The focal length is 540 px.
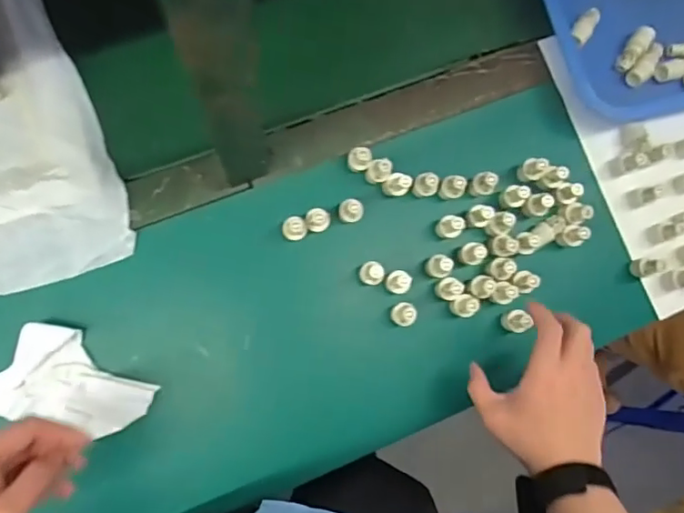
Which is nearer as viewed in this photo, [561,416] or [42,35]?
[561,416]

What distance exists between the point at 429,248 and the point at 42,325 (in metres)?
0.398

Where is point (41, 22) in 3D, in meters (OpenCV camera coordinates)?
(-0.302, -0.235, 0.545)

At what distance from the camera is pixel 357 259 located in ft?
1.960

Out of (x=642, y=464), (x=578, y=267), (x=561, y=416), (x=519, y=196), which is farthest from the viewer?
(x=642, y=464)

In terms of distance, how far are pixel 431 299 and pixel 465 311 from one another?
0.049m

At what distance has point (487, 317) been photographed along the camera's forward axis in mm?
604

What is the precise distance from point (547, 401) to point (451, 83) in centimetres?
36.0

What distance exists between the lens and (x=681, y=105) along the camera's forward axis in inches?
25.01

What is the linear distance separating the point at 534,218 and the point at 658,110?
0.635 feet

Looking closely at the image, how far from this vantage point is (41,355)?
0.510 meters

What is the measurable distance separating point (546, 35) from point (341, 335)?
423 millimetres

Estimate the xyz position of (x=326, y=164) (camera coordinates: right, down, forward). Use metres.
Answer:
(-0.016, -0.100, 0.590)

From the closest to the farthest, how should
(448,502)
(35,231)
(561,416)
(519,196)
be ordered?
1. (561,416)
2. (35,231)
3. (519,196)
4. (448,502)

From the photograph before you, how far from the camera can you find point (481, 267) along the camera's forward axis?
0.611 m

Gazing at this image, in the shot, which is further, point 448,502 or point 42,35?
point 448,502

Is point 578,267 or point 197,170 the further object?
point 578,267

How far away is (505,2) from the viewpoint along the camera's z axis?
0.631 m

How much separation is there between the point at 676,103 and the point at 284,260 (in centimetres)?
49.2

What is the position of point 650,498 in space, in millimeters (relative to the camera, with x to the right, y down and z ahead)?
(810, 636, 1425)

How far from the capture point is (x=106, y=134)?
568 mm

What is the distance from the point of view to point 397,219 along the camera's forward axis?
1.968ft

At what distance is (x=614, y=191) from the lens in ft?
2.101
